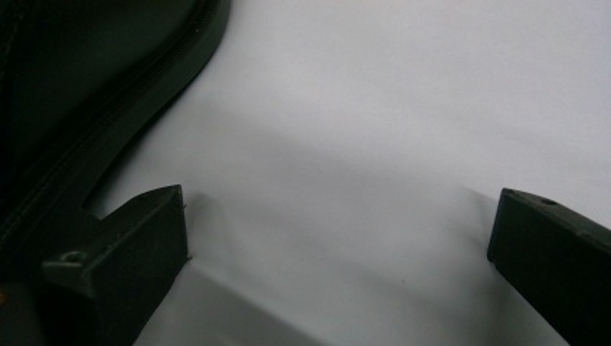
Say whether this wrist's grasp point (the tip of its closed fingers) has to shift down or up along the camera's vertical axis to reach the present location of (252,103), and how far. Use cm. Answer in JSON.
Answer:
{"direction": "up", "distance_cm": 3.9}

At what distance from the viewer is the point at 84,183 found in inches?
3.95

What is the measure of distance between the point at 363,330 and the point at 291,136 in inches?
3.31

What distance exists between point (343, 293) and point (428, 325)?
3.3 cm

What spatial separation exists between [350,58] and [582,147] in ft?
0.35

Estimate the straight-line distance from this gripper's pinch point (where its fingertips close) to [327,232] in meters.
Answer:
0.02

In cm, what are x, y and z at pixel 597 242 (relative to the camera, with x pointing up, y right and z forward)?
(-1.4, 5.9, 6.3)

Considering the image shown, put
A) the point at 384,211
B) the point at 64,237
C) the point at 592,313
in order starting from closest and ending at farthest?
the point at 592,313
the point at 64,237
the point at 384,211

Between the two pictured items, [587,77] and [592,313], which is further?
[587,77]

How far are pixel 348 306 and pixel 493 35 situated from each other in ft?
0.47

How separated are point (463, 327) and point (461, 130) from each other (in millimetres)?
80

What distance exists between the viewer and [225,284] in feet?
0.41

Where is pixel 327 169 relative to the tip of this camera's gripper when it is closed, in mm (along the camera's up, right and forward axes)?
(8, 1, 23)

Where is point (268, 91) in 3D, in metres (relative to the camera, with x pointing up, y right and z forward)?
(0.038, -0.017, 0.148)

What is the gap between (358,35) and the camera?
0.510 feet

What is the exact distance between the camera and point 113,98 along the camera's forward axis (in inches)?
5.16

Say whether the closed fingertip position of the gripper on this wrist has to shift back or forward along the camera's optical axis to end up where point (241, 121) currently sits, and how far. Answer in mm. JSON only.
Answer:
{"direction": "forward", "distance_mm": 32}

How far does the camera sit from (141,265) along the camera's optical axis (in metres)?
0.07

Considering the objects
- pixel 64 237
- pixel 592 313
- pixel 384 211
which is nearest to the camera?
pixel 592 313

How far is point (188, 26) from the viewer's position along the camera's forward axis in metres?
0.15

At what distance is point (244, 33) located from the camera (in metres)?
0.16

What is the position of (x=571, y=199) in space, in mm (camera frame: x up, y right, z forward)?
(-10, 103, 120)

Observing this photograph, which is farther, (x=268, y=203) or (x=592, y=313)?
(x=268, y=203)

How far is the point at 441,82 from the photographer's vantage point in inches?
5.70

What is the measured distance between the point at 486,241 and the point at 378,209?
1.63 inches

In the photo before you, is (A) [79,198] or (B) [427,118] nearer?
(A) [79,198]

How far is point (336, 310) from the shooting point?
4.70 inches
